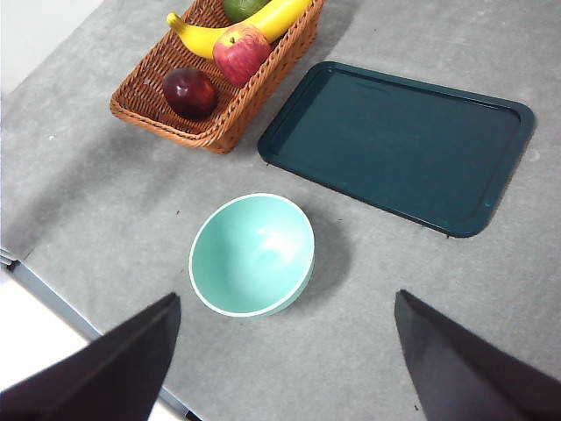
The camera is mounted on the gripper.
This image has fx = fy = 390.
Prompt: Is the light green bowl seen at (252,254) sitting left or right of the dark green flat tray seen at (399,145) in the photo? Format: JSON
Response: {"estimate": "left"}

Prompt: To reach the dark green flat tray seen at (399,145), which vertical direction in the picture must the light green bowl seen at (252,254) travel? Format: JSON
Response: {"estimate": "up"}

